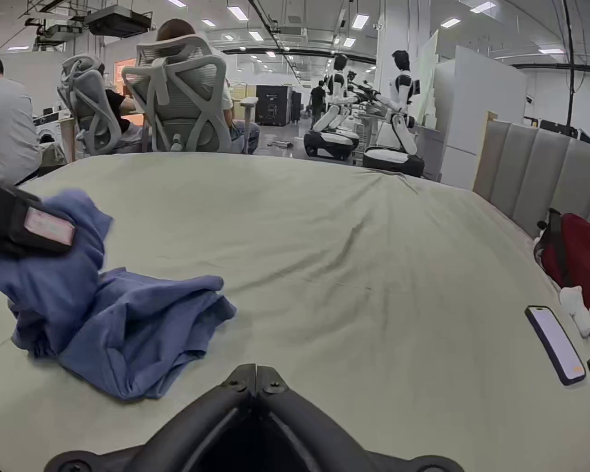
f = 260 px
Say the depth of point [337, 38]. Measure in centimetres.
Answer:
It's 602.4 cm away.
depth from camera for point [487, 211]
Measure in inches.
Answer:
I'd say 30.3 in.
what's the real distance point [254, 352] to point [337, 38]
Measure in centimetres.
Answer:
Approximately 826.9 cm.
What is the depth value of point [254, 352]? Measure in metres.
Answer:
0.231 m.
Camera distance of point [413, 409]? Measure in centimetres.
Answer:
Close to 18.8 cm.
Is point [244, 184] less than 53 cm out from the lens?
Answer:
no
